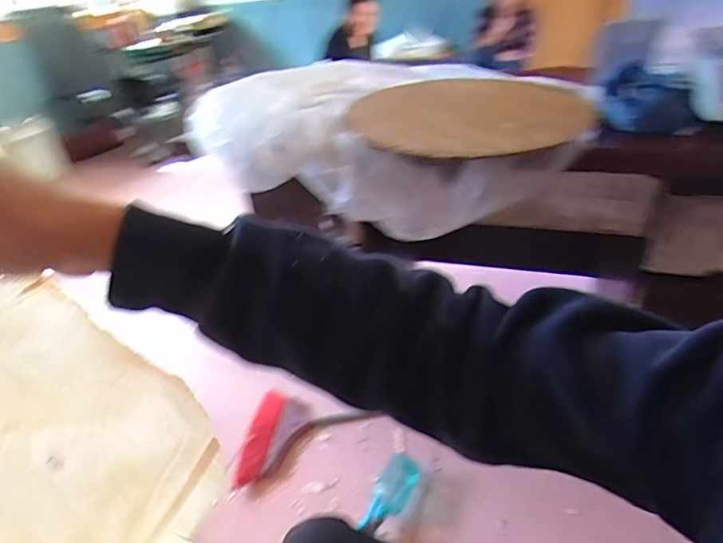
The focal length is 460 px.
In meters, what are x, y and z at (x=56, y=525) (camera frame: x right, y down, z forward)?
(-0.193, 0.161, 0.293)

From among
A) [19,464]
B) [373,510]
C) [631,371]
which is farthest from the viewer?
[373,510]

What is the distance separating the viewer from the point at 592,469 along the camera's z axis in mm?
269

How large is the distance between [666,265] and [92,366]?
0.93 meters

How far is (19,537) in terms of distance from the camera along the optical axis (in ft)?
0.91

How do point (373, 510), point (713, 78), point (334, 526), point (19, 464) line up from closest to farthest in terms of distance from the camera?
point (19, 464), point (334, 526), point (713, 78), point (373, 510)

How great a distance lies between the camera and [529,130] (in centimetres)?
80.8

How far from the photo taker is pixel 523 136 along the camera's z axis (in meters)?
0.82

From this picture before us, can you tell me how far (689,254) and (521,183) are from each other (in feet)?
1.13

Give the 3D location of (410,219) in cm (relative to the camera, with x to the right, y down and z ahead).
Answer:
(8.5, -8.9, 80.3)

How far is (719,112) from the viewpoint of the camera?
65.1 cm

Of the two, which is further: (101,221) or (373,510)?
(373,510)

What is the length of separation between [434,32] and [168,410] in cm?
242.3

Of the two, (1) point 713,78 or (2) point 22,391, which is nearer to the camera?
(2) point 22,391

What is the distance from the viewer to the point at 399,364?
293 millimetres

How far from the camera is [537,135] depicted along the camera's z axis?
81.8cm

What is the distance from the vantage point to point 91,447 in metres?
0.32

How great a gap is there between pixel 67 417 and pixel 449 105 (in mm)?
852

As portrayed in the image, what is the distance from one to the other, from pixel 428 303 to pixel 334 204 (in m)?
0.55

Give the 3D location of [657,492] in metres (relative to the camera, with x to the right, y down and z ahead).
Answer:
(0.159, 0.119, 0.249)

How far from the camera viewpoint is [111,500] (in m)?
0.32

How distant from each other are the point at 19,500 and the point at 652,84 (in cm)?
93.9

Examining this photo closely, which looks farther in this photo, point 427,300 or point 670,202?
point 670,202
